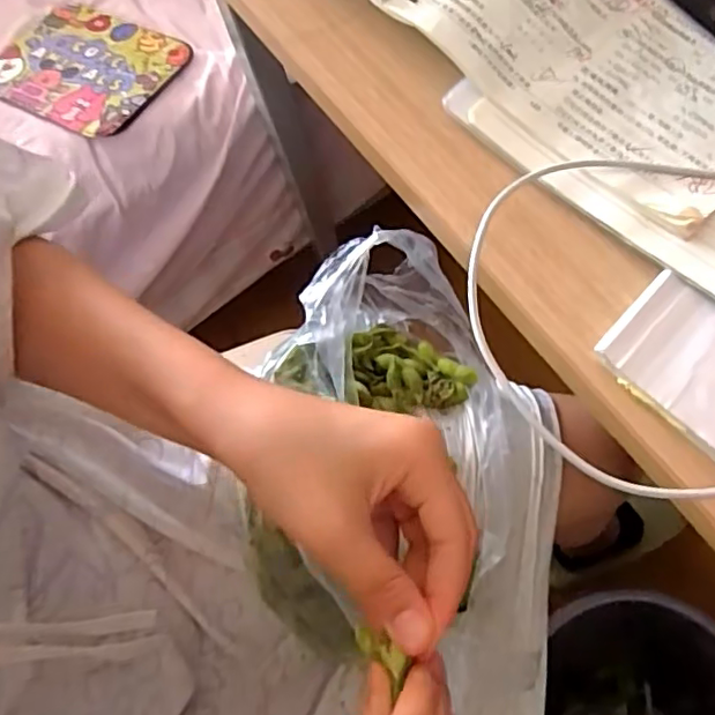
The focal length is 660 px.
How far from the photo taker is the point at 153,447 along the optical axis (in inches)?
19.52

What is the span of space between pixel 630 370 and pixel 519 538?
272mm

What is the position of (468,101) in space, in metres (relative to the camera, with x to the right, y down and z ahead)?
(0.056, -0.130, 0.317)

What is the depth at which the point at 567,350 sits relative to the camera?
286 millimetres

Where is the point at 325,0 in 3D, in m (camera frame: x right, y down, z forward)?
(-0.017, -0.193, 0.347)

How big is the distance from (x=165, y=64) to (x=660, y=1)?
508 millimetres

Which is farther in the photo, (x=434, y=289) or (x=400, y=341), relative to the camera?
(x=400, y=341)

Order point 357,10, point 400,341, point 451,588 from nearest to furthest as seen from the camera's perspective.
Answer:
point 451,588
point 357,10
point 400,341

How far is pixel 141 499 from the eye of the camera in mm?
477

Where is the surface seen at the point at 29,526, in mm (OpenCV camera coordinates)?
(-170, 87, 413)

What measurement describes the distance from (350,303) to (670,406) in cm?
24.9

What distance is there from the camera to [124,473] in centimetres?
48.4

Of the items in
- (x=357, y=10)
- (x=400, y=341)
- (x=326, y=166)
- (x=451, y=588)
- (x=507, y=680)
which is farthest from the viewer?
(x=326, y=166)

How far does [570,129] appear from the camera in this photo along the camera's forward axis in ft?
0.997

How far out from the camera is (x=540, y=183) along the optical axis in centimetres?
30.2

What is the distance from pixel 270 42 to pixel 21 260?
0.576 feet

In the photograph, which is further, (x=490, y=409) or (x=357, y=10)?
(x=490, y=409)

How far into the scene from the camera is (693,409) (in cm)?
25.8

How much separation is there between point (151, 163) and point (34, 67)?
149 millimetres

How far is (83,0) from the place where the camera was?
0.726 metres

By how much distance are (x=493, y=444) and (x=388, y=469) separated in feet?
0.730

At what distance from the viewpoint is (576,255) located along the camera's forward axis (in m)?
0.295
